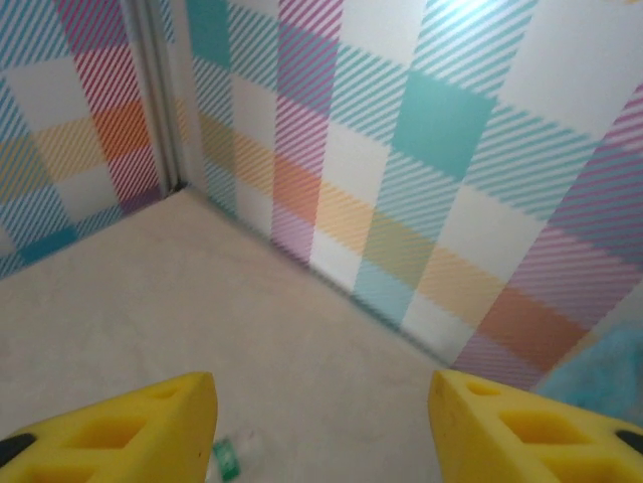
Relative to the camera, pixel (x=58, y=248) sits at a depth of 68.0 cm.
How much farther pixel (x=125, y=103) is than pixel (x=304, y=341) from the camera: 9.5 cm.
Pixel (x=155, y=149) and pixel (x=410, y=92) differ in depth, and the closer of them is pixel (x=410, y=92).
